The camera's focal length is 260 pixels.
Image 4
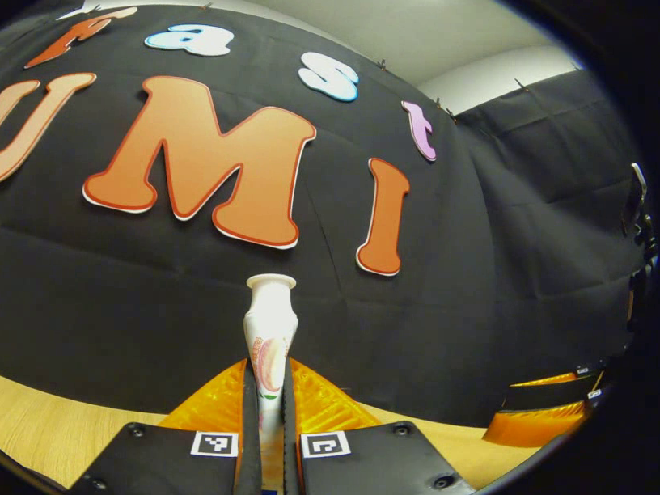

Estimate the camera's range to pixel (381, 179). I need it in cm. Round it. 67 centimeters.
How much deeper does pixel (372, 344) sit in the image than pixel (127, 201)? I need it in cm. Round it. 30 centimeters.
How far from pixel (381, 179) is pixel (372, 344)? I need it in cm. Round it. 48 centimeters.
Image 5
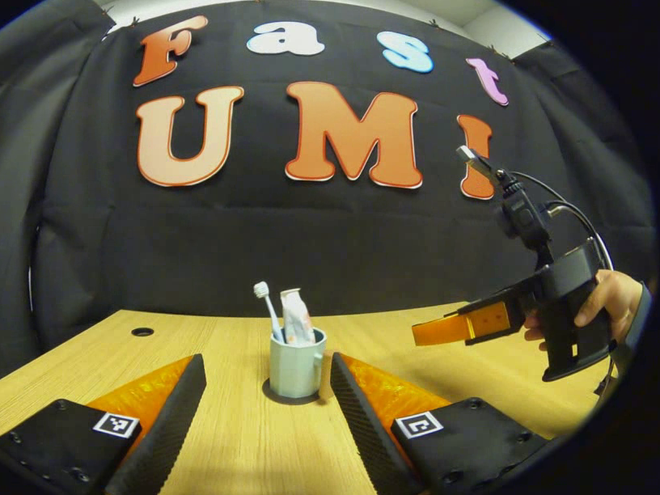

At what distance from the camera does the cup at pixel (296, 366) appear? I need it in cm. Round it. 30 centimeters.
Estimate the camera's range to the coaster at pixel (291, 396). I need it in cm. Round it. 32 centimeters.
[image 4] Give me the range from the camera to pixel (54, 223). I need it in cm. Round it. 21 centimeters.
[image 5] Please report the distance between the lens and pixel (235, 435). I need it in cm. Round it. 22 centimeters.
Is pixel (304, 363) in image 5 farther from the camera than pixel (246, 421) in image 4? Yes.
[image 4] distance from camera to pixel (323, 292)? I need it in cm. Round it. 51 centimeters.
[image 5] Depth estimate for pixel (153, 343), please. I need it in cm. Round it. 40 centimeters.
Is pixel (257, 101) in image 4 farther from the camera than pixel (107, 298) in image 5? No.
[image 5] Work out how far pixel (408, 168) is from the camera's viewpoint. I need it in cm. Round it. 68 centimeters.
